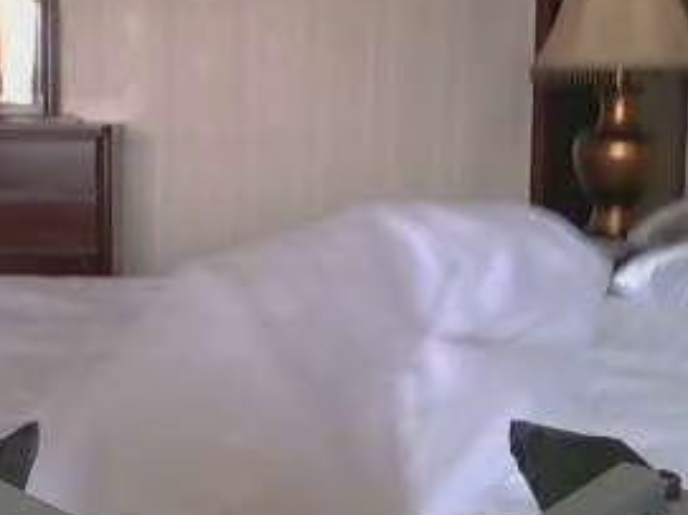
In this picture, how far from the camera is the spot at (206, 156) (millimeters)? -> Approx. 3626 millimeters
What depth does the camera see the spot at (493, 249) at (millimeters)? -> Approx. 640 millimeters
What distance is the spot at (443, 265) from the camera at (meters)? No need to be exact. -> Approx. 0.54 meters
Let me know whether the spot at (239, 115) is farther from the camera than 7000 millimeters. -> No
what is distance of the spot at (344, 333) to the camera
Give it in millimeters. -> Approx. 413 millimeters
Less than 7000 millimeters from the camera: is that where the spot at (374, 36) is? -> Yes
